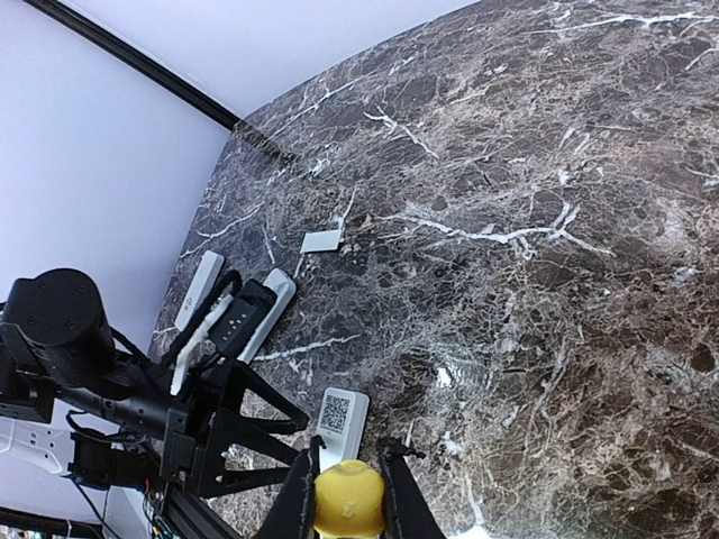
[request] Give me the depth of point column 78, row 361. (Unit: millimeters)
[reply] 183 millimeters.
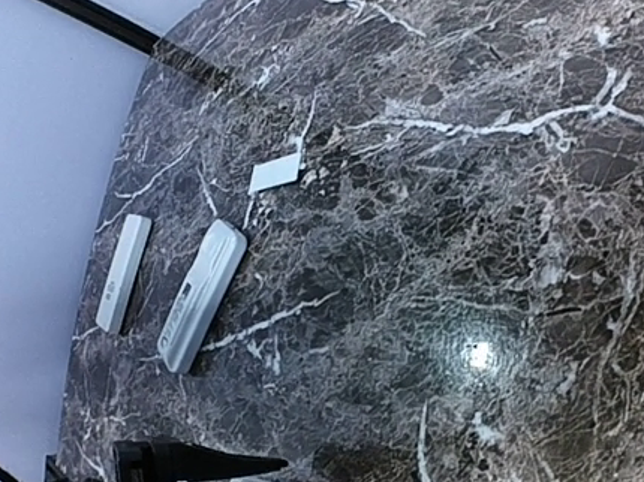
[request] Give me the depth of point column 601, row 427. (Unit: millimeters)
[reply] 182 millimeters.
